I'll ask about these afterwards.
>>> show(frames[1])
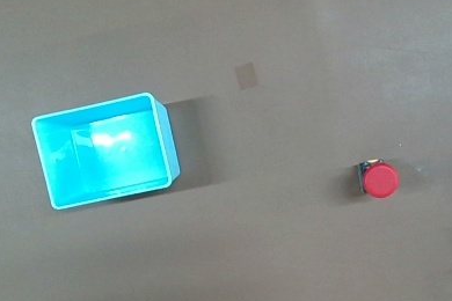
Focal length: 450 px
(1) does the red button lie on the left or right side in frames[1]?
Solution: Right.
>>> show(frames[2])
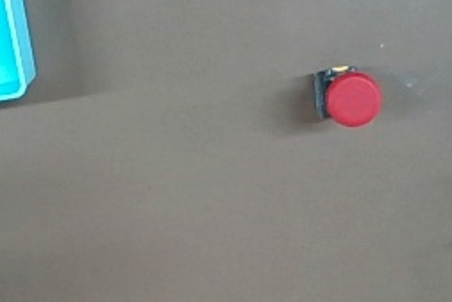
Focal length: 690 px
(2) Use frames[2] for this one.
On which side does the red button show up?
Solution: Right.
